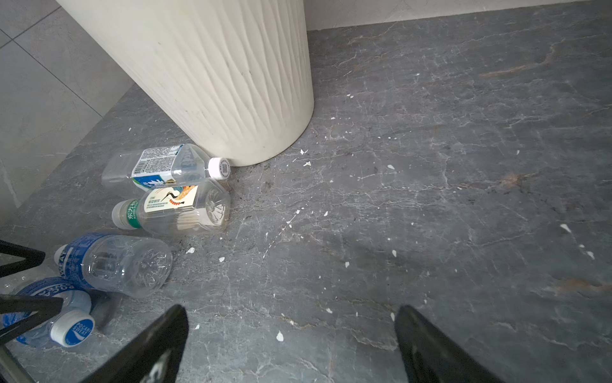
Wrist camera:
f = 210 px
Does a forward translation of 50 cm carry the gripper's fingertips past the point level with the white-capped bottle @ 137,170?

Yep.

If the goal is clearance from the white-capped bottle, is the correct sideways move for the gripper right or left?

Right.

what side of the white cap @ 73,326 is the gripper on, horizontally speaking, in this image?

Right.

If the white cap @ 73,326 were slid to the white-capped bottle, which way would it move in the image, down or up?

Up.

